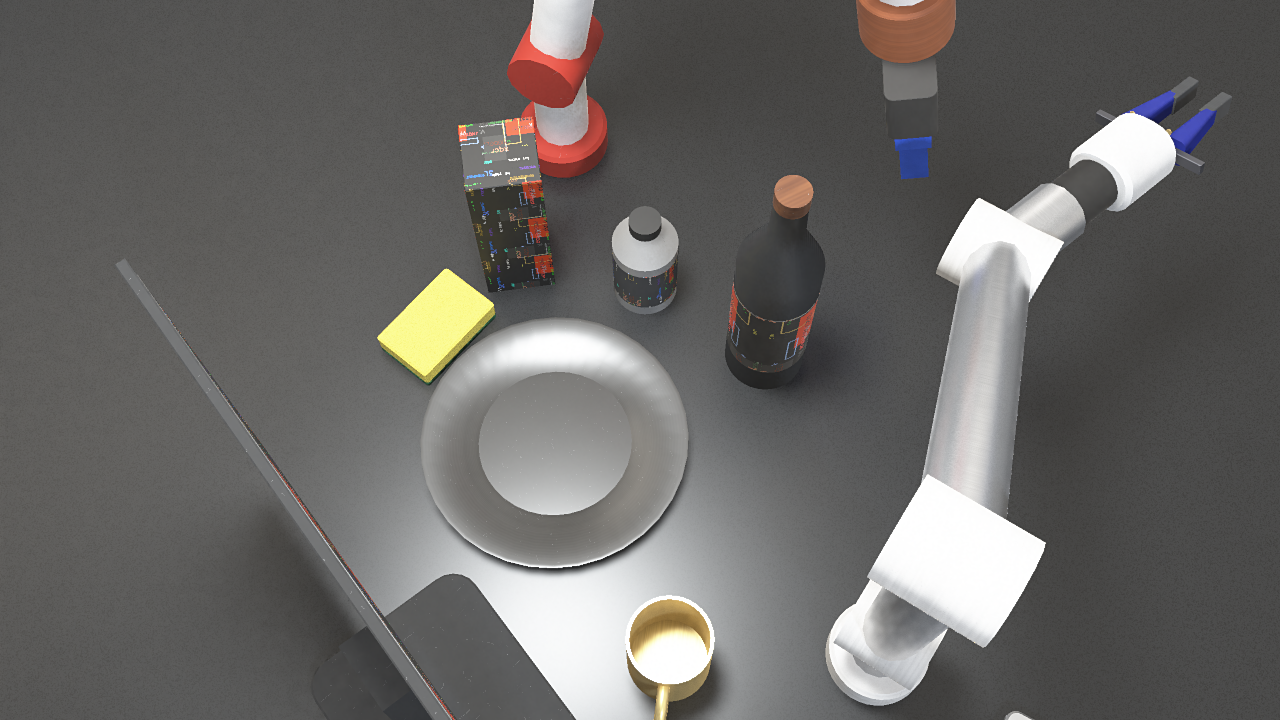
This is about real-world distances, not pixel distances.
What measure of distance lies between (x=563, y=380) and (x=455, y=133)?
31.1 cm

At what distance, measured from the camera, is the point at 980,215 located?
101.6 centimetres

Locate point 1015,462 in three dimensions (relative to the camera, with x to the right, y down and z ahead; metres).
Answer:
(0.353, 0.096, 1.271)

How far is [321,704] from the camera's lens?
1.173 meters

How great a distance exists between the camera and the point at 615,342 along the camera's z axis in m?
1.310

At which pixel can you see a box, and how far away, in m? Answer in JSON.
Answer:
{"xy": [507, 203], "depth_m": 1.200}

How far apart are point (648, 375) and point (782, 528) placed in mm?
193

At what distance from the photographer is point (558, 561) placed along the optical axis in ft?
4.000

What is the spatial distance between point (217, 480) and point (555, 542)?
32.6 centimetres

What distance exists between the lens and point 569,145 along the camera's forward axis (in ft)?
4.521

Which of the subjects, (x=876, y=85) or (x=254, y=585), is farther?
(x=876, y=85)

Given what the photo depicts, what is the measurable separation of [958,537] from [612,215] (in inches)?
29.16

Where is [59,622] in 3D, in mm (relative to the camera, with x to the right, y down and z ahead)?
(-521, 236, 1214)

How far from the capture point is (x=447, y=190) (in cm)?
139.8

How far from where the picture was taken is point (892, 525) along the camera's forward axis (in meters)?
1.246

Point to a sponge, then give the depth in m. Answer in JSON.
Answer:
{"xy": [437, 326], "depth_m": 1.303}

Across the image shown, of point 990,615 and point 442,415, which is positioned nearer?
point 990,615

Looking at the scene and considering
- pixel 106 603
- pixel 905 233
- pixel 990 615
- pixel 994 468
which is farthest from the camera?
pixel 905 233

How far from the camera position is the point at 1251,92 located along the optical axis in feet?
4.730
